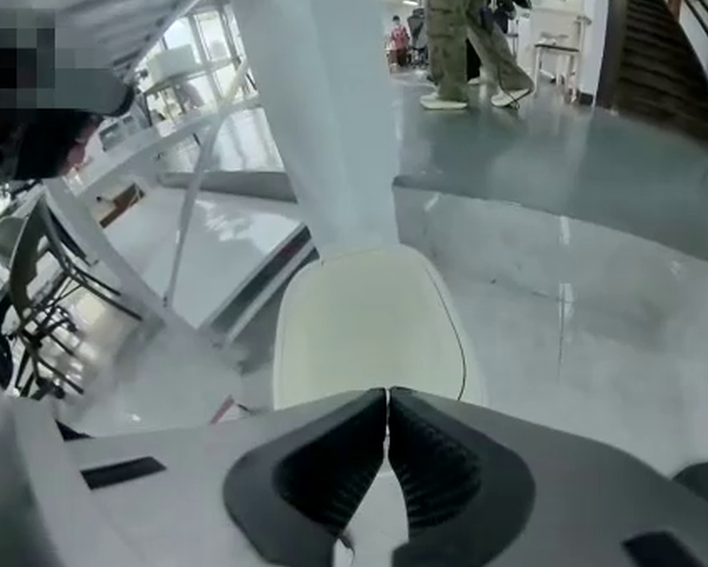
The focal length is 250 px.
Which one's nearer, point (598, 417) or point (570, 326)? point (598, 417)
Is the separation between point (267, 184) and the camera under 80 inches? yes
How far does point (297, 159) lie from the point of view of this shot? (Unit: inches) 23.7 inches
Point (375, 84) and point (447, 152): which of them is farther from the lens? point (447, 152)
I'd like to know the distance between point (573, 339) and point (267, 184). (Unit: inches) 50.0 inches
Tell me the distance from the viewpoint to point (573, 339). (Unit: inches) 21.9 inches
